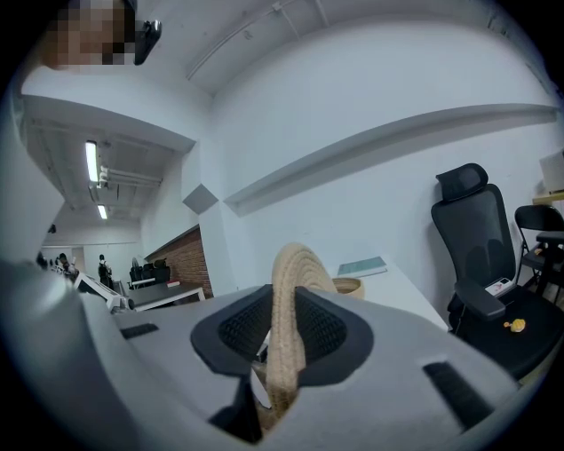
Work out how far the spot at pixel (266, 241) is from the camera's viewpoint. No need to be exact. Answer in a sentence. It's 1.09 m away.
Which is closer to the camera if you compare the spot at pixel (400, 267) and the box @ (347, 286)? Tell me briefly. the box @ (347, 286)
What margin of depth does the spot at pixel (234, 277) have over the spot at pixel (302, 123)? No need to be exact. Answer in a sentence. That's about 0.27 m.
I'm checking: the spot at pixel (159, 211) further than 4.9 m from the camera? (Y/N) N
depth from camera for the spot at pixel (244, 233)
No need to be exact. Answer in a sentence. The depth is 1.21 m.
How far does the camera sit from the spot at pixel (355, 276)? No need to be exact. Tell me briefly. Looks like 0.61 m.
